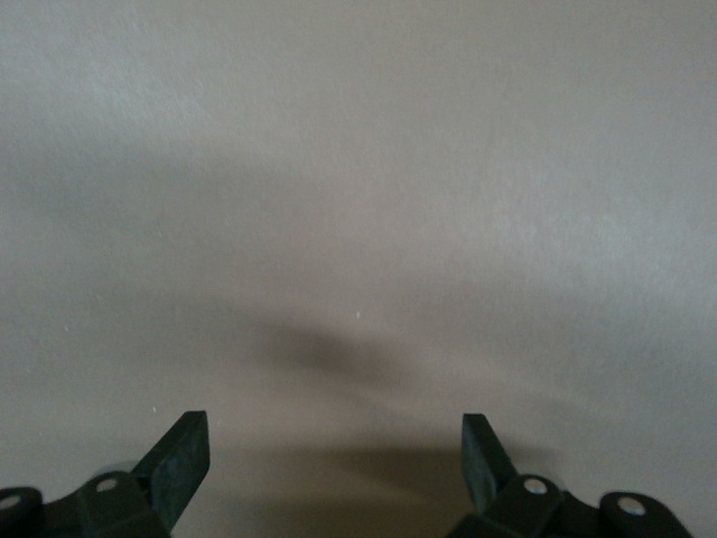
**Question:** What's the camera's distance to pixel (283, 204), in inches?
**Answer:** 7.9 in.

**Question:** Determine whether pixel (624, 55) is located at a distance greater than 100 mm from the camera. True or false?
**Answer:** true

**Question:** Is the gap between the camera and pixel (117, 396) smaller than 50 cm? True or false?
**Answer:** true

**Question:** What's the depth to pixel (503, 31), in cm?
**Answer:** I'd estimate 18.8 cm.

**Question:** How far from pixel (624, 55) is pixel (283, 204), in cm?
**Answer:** Estimated: 16.4 cm.

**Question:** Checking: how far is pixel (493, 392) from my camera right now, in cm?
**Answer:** Depth: 21.5 cm.

